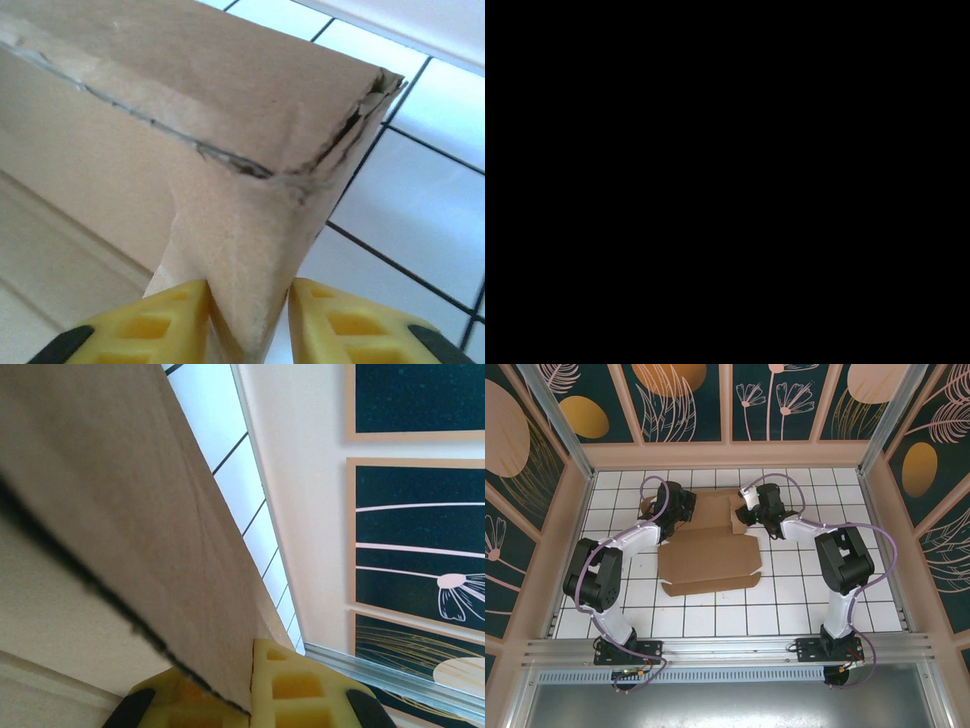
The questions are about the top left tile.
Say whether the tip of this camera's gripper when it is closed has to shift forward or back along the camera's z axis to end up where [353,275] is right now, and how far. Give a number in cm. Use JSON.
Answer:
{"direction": "forward", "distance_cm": 9.2}

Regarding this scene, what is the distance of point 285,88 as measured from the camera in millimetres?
71

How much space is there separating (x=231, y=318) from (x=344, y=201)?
0.485ft

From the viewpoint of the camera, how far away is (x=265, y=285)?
0.072 metres

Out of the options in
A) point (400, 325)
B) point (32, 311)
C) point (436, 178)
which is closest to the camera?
point (400, 325)

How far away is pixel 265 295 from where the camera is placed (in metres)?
0.074

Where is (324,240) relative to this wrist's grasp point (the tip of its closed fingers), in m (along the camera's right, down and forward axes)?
(0.051, 0.002, 0.103)

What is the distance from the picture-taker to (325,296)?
0.076 metres

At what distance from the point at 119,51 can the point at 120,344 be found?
0.071 m

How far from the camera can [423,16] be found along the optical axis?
0.930 ft

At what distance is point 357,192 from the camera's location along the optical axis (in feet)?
0.693

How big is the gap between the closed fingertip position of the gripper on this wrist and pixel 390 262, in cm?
13.3

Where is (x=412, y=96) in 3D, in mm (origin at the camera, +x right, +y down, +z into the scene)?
(144, -75, 251)

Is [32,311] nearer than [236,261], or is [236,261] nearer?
[236,261]

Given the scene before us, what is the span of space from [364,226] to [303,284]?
13.3 centimetres

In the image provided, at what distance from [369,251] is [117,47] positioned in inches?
7.06

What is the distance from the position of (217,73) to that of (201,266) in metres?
0.053

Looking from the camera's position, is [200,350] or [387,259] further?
[387,259]

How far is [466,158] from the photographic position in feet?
0.729

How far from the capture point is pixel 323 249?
0.193 meters

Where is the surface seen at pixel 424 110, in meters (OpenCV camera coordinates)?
(0.150, -0.062, 0.244)

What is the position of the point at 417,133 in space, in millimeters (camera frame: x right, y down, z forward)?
(138, -41, 233)

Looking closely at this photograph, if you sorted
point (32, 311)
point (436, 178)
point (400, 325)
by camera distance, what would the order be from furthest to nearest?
1. point (436, 178)
2. point (32, 311)
3. point (400, 325)

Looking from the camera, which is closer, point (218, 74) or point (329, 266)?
point (218, 74)

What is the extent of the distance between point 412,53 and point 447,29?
0.042 m

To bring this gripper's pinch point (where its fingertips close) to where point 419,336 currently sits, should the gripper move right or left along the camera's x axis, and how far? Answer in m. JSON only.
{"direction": "right", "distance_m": 0.033}

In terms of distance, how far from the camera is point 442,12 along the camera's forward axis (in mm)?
274
